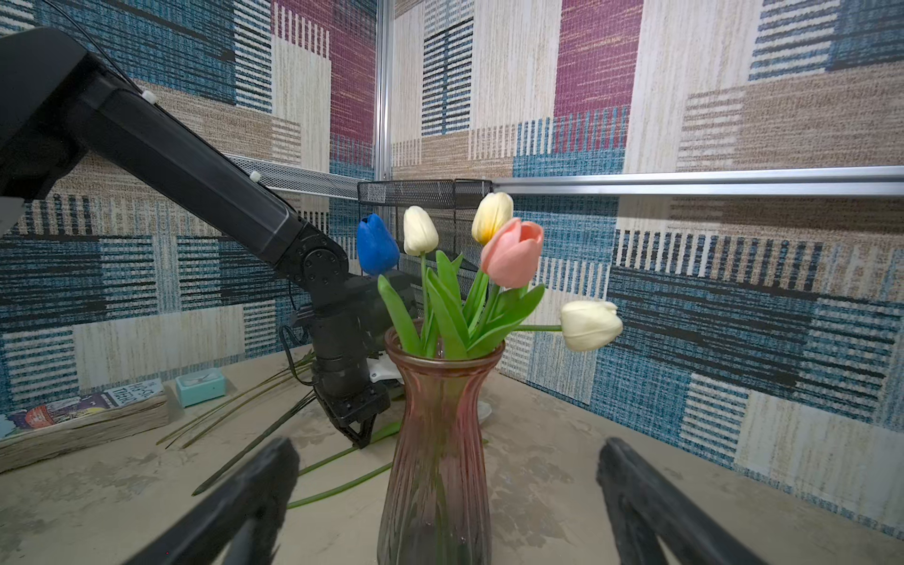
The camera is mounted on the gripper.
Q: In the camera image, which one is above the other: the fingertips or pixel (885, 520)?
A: the fingertips
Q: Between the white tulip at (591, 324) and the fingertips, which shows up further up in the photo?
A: the white tulip at (591, 324)
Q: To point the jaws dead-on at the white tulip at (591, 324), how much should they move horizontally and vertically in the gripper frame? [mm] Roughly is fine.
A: 114 mm right, 52 mm down
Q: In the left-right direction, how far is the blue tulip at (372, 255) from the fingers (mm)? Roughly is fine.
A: 58 mm left
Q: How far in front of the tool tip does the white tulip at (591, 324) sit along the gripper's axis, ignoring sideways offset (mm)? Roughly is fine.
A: around 141 mm
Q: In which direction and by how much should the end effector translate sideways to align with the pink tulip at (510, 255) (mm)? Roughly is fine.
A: 38 mm right
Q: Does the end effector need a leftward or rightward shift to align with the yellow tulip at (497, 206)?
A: right
